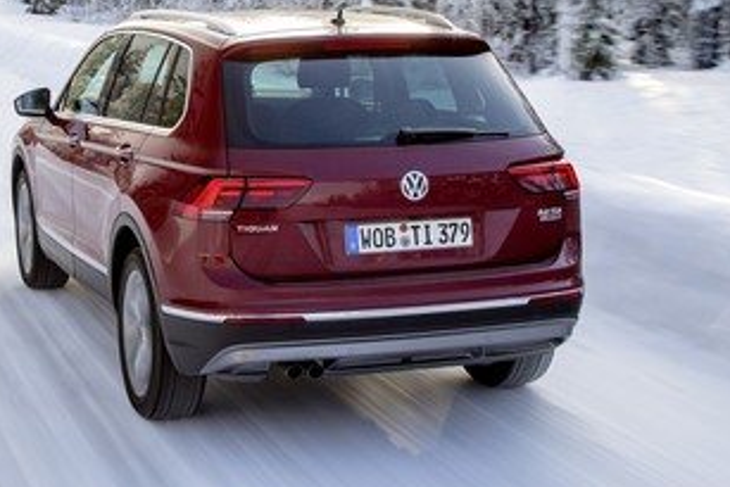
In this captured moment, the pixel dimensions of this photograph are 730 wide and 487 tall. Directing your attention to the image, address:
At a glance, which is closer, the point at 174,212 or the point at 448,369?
the point at 174,212

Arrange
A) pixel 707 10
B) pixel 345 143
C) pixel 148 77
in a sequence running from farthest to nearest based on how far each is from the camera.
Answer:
pixel 707 10
pixel 148 77
pixel 345 143

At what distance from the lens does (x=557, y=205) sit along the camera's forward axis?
4.84 meters

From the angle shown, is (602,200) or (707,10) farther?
(707,10)

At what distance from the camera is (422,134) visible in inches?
181

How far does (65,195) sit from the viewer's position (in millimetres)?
6158

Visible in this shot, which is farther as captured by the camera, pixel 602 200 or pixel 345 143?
pixel 602 200

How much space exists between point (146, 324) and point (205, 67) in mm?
1134

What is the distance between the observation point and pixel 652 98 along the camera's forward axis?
14815 mm

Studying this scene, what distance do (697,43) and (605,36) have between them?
9304 millimetres

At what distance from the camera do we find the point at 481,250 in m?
4.64

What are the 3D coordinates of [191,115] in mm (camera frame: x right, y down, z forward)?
(-696, -515, 4681)

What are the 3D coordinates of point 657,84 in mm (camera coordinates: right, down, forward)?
(3837, -2125, 16102)

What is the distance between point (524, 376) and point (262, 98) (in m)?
1.80

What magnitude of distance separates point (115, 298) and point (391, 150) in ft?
5.26

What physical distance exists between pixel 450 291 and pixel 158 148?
134 cm

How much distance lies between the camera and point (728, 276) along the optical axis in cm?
639

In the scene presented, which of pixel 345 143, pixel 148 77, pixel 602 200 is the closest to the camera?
pixel 345 143

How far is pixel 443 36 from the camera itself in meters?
4.95

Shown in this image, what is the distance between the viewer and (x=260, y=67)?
4.69m

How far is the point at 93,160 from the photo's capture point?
5.64 m

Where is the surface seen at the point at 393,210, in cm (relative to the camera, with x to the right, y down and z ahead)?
(10, -13, 445)

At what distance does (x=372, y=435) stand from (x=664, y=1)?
2653cm
